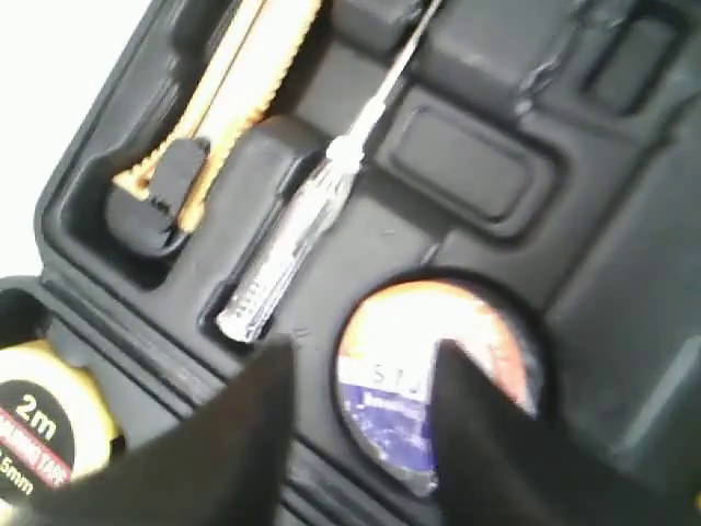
### From where the camera stands, is the spot at pixel (272, 330) or the spot at pixel (125, 471) closer?
the spot at pixel (125, 471)

### How far does the camera sit from the spot at pixel (284, 127)? Give it in cm.
17.1 cm

### For this image, determine the depth of the spot at pixel (699, 56). Give it in cm.
14.5 cm

### At what distance from the camera does the spot at pixel (267, 163) appear? Give it in cm.
16.6 cm

### Between the spot at pixel (267, 163) and the spot at pixel (168, 473), what's the distance? Give it in cm.
11.5 cm

### Camera distance of the spot at pixel (168, 473)? Give it in cm.
6.4 cm

### So how far is the spot at pixel (699, 56) from the spot at pixel (125, 471)? Give it in cm.
16.3 cm

### How far is it from the spot at pixel (272, 330) over to the spot at pixel (284, 127)? Give it in cm.
6.3 cm

